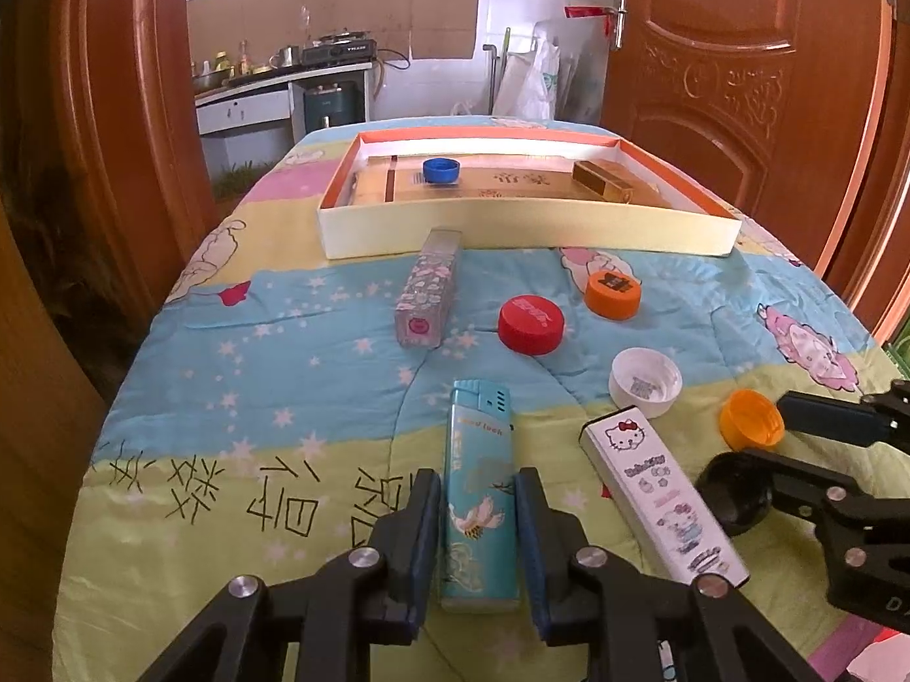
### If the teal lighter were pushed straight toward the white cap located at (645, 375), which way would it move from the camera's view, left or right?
Right.

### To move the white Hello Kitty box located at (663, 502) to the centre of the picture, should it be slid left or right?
Left.

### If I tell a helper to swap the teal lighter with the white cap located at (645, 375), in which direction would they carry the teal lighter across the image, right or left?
Right.

